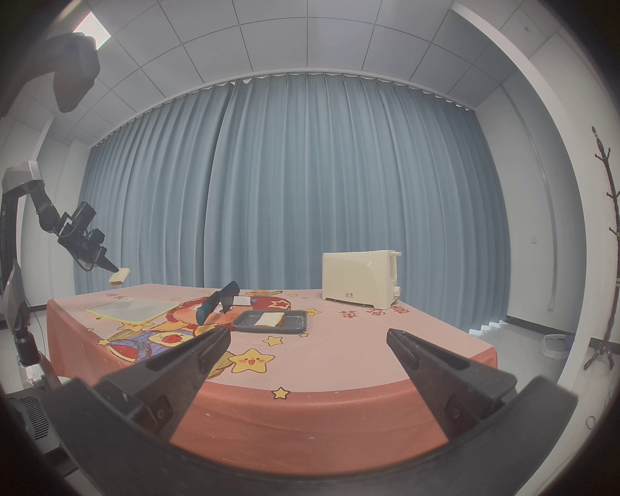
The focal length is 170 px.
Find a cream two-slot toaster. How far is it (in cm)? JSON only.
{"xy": [362, 278], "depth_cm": 45.5}
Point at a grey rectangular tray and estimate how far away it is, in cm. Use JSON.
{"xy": [295, 319], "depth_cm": 37.1}
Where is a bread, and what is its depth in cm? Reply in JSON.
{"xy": [270, 319], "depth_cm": 34.7}
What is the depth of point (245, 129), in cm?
126.7
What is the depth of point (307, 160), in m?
1.239
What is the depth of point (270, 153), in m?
1.267
